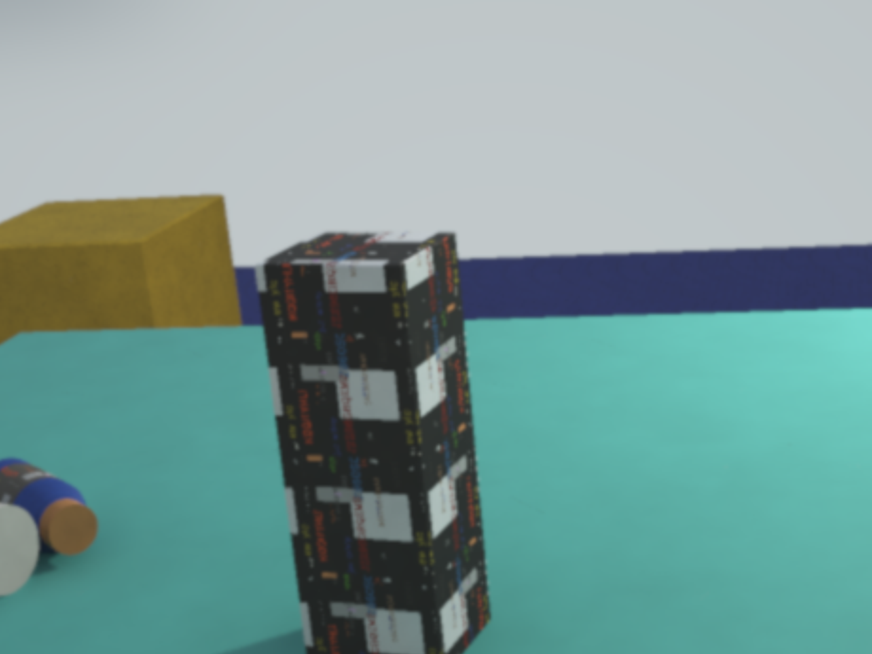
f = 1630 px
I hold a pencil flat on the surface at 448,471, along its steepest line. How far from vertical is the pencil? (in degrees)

0°

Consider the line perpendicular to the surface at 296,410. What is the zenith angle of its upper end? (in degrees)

90°

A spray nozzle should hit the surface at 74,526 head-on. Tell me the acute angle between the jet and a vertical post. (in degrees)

90°

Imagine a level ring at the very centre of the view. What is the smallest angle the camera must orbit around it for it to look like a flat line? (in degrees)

15°

